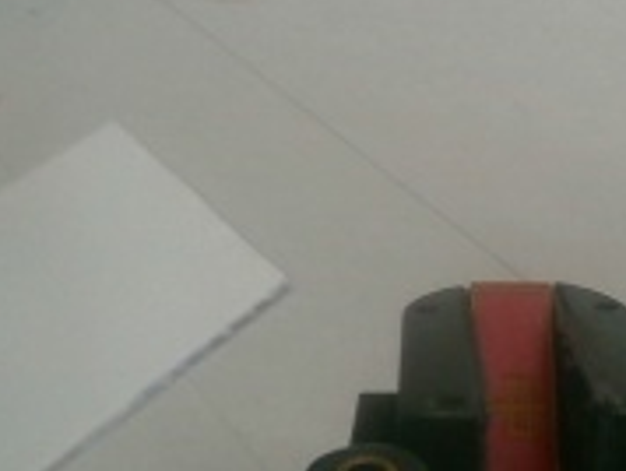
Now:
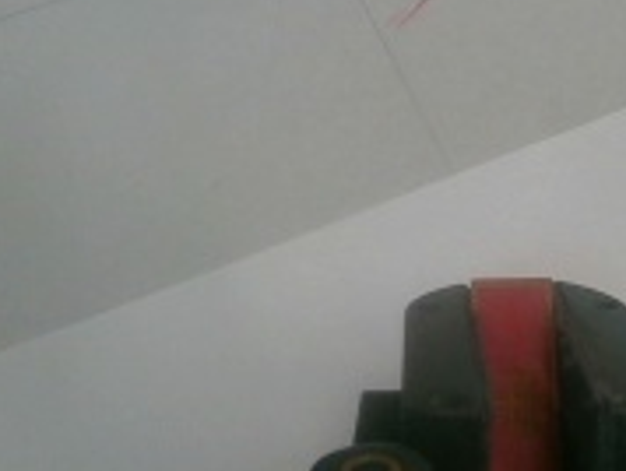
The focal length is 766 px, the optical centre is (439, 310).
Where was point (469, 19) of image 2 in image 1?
[22, 103]
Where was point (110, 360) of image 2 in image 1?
out of view
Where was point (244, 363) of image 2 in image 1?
out of view
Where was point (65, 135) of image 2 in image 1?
out of view
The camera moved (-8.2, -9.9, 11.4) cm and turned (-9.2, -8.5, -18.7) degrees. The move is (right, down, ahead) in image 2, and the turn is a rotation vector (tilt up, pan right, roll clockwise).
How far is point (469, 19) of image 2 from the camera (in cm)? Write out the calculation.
In image 1: (22, 103)
Lens distortion: small
With the camera's turn undone = (22, 103) rotated by (9.2, 8.5, 18.7) degrees = (241, -126)
Parallax in x = 241 - 469 = -228 px
Pixels from centre = 241 - 439 = -198 px
Depth = (focal length * move right - pixels from centre * move ahead) / parallax = (766 * (-8.2) - (-198) * 11.4) / (-228) = (-6281.2 - (-2257.2)) / (-228) = -4024 / (-228) = 17.6 cm
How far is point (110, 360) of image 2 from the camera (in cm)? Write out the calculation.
In image 1: out of view, so can't triangulate
Estimated depth ~ 14.1 cm
